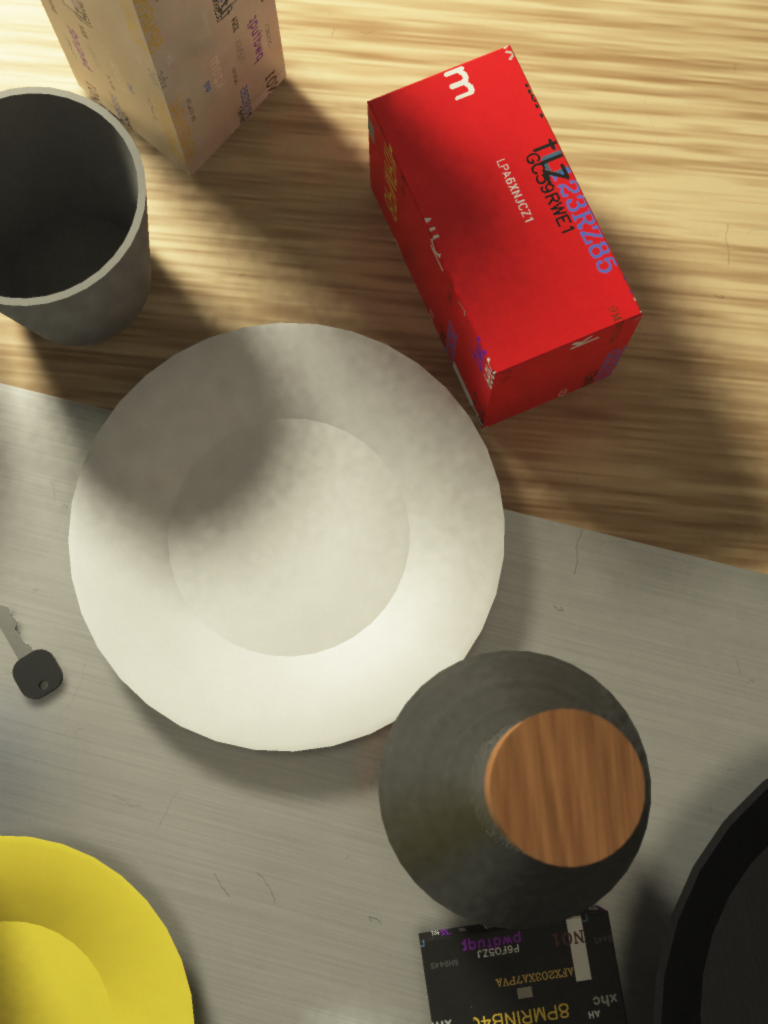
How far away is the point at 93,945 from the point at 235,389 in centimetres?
23.7

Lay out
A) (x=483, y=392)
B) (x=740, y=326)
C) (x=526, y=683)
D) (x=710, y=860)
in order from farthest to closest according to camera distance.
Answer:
(x=740, y=326), (x=483, y=392), (x=710, y=860), (x=526, y=683)

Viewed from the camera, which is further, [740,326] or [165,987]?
[740,326]

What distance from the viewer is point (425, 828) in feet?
1.125

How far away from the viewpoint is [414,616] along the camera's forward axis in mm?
556

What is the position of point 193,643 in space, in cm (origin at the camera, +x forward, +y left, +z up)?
(55.6, 8.0, -5.5)

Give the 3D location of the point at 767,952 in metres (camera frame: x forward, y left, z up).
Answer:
(0.533, -0.154, -0.177)

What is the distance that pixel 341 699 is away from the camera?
0.546 m

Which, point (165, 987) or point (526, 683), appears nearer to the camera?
point (526, 683)

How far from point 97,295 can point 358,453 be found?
0.130m

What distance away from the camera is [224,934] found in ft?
1.770

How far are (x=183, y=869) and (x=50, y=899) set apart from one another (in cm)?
5.4

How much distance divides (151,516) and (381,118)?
191 millimetres

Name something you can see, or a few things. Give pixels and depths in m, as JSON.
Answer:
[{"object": "bottle", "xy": [530, 786], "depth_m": 0.256}, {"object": "key", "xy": [30, 661], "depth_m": 0.560}]

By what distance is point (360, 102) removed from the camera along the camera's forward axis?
0.614 metres

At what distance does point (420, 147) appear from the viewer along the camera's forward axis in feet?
1.721

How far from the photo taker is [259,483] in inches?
22.58

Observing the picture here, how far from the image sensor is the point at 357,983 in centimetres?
53.5
